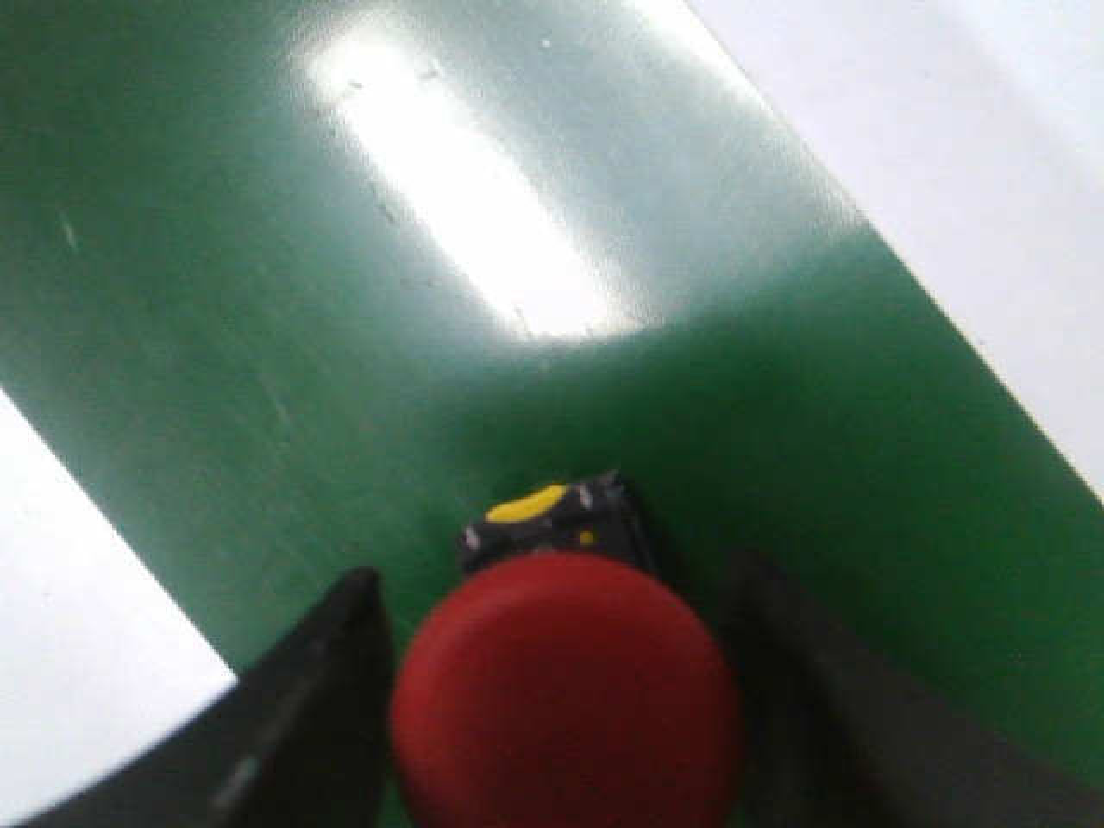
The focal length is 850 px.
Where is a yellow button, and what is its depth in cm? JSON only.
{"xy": [535, 504], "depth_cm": 15.4}
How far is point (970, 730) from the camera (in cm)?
7.3
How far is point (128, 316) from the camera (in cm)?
16.5
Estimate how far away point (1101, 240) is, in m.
0.23
